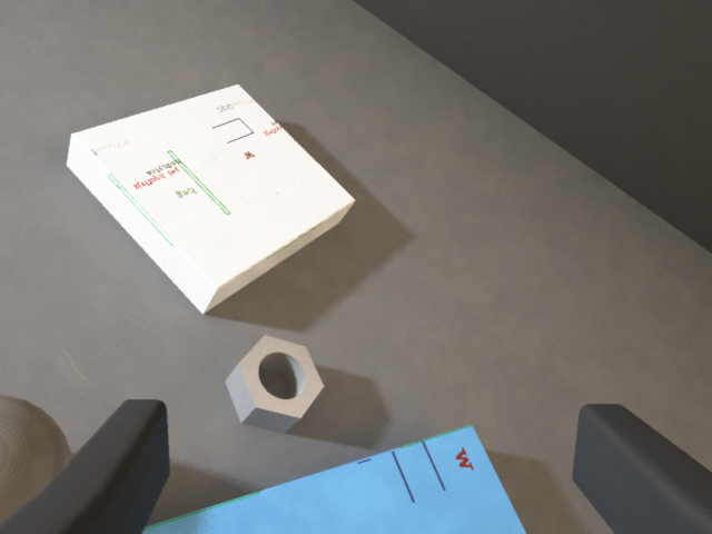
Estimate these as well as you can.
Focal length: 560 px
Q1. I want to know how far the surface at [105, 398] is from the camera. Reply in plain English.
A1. It's roughly 0.236 m from the lens.

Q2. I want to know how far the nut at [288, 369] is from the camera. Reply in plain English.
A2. It's roughly 0.280 m from the lens.

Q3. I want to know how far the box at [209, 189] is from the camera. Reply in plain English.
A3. It's roughly 0.303 m from the lens.

